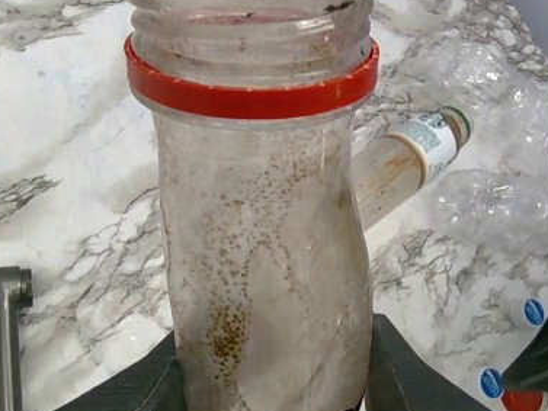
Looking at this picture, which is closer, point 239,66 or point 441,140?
point 239,66

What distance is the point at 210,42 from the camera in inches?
3.14

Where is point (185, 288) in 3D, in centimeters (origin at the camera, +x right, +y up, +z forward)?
(-1.6, -1.5, 10.1)

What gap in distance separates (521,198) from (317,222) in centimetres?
52.1

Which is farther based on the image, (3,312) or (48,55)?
(48,55)

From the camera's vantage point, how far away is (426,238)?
19.53 inches

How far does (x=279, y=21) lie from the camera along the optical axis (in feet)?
0.26

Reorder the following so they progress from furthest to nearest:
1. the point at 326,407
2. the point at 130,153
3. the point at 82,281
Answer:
the point at 130,153 → the point at 82,281 → the point at 326,407

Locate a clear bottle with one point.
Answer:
(259, 247)

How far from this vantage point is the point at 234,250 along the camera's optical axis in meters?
0.09

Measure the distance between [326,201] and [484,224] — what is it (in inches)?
18.57

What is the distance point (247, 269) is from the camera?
9.6cm

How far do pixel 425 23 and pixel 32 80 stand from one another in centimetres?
38.5

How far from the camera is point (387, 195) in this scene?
43.2cm

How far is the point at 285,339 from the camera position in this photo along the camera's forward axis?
0.335ft

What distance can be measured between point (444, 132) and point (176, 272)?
41.1cm

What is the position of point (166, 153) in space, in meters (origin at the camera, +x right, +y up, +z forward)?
(-0.017, 0.008, 0.093)

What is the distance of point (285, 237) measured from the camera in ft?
0.31
